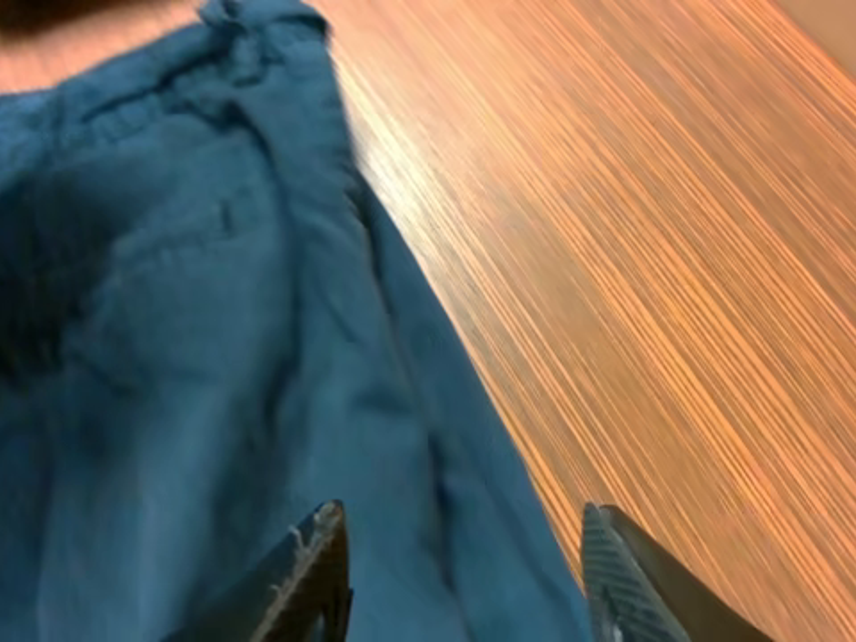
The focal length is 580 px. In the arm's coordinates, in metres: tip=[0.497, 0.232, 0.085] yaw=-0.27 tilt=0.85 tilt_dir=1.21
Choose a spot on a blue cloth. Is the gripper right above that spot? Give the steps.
Blue cloth: pixel (193, 371)
Spot straight below the gripper: (447, 552)
Error right in the image ≈ -0.084 m
Error up in the image ≈ 0.052 m
Image right, in the arm's axes = (cos(yaw), sin(yaw)) = (cos(-0.27), sin(-0.27)) = (0.964, -0.267)
Image up, in the arm's axes = (-sin(yaw), cos(yaw)) = (0.267, 0.964)
Move = error right × image right + error up × image up = -0.084 × (0.964, -0.267) + 0.052 × (0.267, 0.964) = (-0.067, 0.073) m
Target = tip + move = (0.497, 0.232) + (-0.067, 0.073) = (0.430, 0.305) m
Distance to move = √((-0.067)² + 0.073²) = 0.099 m
Lined up (within 0.02 m)? 0.099 ≥ 0.02, so no
